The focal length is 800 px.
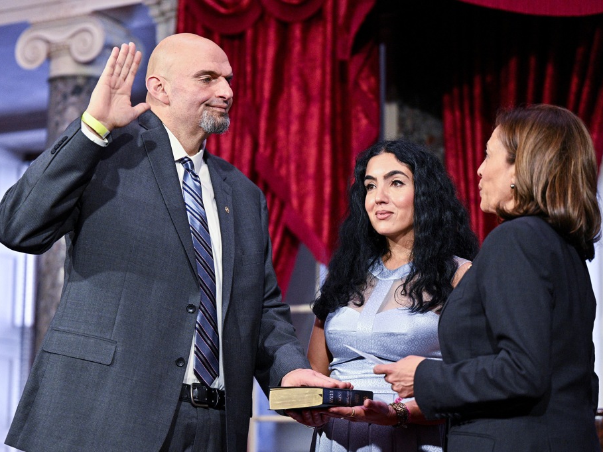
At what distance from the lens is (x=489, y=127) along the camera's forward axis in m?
4.15

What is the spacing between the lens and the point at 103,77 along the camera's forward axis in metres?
2.07

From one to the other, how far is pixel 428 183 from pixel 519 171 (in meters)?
0.95

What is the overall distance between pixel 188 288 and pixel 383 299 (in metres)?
0.65

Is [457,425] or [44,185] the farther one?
[44,185]

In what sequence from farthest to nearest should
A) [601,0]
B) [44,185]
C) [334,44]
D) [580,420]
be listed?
[334,44] → [601,0] → [44,185] → [580,420]

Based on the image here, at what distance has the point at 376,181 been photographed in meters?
2.68

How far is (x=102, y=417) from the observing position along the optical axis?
6.72 feet

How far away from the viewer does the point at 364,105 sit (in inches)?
164

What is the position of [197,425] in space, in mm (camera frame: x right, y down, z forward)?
(-278, 534, 2153)

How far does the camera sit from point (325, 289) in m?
2.67

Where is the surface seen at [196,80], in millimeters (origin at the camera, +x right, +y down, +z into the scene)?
(-331, -458, 2535)

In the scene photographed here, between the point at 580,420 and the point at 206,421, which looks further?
the point at 206,421

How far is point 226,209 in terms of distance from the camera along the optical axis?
245 cm

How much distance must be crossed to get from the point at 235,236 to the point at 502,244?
3.29 feet

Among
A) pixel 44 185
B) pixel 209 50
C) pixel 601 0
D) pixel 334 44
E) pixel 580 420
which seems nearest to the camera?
pixel 580 420

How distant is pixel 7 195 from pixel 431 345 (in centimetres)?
127

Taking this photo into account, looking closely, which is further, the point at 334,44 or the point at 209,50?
the point at 334,44

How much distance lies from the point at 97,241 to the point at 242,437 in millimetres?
685

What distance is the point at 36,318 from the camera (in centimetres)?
506

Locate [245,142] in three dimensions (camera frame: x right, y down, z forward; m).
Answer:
(-0.30, -0.46, 4.41)

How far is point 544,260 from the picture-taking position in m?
1.61

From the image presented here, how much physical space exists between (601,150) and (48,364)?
2779mm
